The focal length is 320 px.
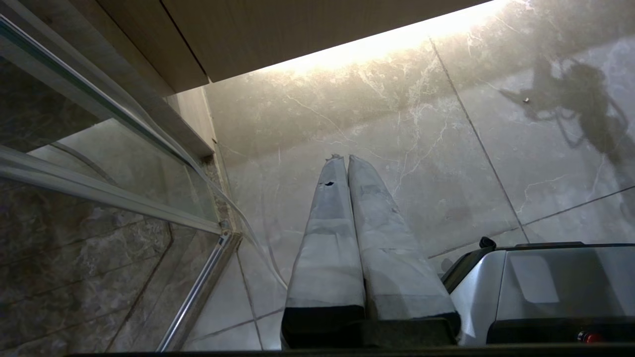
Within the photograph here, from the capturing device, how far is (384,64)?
2.418 feet

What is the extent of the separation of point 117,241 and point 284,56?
46.0cm

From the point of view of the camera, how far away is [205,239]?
0.60 metres

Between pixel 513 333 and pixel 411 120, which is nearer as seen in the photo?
pixel 513 333

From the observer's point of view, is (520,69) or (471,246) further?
(520,69)

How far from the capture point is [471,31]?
0.75 meters

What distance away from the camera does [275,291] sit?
0.61 metres

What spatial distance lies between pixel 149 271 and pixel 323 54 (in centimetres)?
58.2

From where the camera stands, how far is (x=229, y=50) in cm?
45.0

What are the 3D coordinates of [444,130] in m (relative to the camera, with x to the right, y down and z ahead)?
(0.284, -0.130, 0.697)

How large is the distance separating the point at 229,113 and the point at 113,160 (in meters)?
0.42

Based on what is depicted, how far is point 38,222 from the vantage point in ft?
2.03

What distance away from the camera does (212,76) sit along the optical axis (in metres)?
0.49

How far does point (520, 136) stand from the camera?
27.12 inches

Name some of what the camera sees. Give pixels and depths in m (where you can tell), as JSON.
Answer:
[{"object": "glass partition", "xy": [98, 163]}, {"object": "marble floor", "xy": [397, 124], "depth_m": 0.702}]

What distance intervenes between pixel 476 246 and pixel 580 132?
1.189 ft

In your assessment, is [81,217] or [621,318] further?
[81,217]

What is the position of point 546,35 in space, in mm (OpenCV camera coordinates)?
(552, -368, 743)
